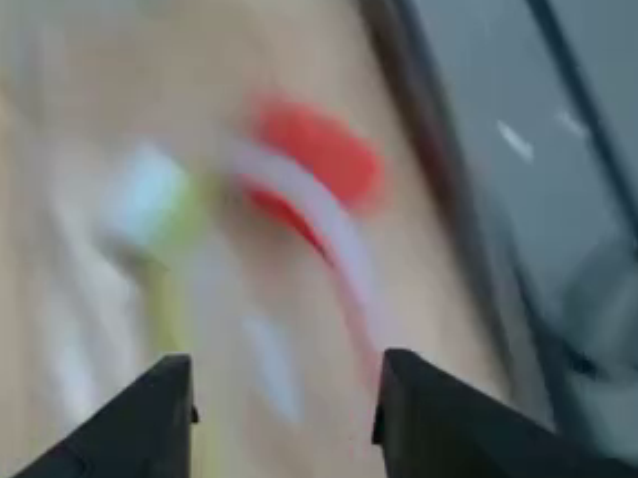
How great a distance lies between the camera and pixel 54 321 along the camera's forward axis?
0.925 feet

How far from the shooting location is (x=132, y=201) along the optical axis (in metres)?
0.307

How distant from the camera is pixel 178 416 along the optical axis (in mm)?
83

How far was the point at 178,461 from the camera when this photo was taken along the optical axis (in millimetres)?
85

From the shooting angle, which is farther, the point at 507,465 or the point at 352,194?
the point at 352,194

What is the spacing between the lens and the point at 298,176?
0.305 meters

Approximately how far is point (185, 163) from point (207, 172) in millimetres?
11

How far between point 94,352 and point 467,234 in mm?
194

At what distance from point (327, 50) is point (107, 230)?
0.154m

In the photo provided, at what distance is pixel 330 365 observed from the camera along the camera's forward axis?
0.328 m

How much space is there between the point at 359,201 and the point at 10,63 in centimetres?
16.6

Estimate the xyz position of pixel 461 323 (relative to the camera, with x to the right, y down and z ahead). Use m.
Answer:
(0.067, 0.042, 0.364)

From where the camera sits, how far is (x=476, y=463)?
7.6 centimetres

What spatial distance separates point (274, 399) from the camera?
31.2 centimetres

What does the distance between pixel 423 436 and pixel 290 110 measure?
0.245m

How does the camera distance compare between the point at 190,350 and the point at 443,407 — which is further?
the point at 190,350

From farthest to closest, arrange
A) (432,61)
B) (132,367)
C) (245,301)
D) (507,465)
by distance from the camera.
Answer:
1. (432,61)
2. (245,301)
3. (132,367)
4. (507,465)

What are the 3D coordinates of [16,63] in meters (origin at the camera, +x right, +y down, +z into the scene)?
(-0.135, -0.079, 0.306)

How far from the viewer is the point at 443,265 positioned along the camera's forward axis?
369 millimetres

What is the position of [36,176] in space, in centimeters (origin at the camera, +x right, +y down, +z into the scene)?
(-12.2, -2.7, 29.6)

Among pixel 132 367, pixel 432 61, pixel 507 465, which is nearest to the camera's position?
pixel 507 465

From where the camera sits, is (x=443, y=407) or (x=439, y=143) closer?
(x=443, y=407)

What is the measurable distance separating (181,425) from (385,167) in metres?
0.298
